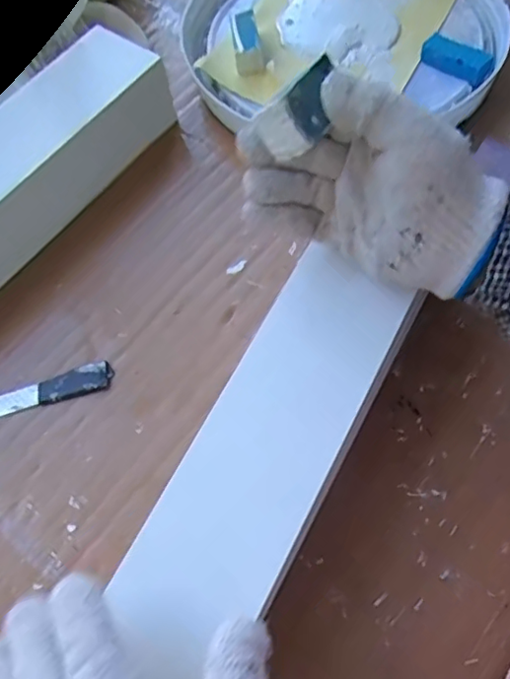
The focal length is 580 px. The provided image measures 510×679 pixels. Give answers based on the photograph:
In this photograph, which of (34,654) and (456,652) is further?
(456,652)

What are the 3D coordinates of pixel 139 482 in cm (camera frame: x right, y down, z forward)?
(-8.2, 10.3, 41.9)

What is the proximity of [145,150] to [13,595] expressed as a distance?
39.7cm

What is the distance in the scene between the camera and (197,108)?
590 mm

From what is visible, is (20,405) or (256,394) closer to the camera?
(256,394)

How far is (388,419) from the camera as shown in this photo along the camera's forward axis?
1.356 ft

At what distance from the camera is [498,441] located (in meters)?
0.397

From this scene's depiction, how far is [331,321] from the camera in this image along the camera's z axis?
366 mm

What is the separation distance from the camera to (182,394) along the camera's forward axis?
1.464 ft

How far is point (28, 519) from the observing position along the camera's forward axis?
0.416 meters

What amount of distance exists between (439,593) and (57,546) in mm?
259

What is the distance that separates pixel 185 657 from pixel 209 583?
0.040 metres

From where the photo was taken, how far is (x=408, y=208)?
0.307m

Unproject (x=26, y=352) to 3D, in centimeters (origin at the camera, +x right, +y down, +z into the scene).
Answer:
(-18.2, 1.1, 47.9)

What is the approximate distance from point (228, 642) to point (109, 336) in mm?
280

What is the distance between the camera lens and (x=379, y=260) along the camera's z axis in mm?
345

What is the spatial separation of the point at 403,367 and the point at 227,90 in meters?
0.316

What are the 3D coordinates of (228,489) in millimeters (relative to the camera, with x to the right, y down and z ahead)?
(-16, 92, 353)

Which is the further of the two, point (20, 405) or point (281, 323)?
point (20, 405)

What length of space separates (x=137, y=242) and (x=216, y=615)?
328 mm

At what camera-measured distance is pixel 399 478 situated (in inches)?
15.45

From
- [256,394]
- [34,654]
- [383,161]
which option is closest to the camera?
[34,654]

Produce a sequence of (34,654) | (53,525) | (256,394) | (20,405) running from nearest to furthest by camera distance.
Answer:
(34,654), (256,394), (53,525), (20,405)
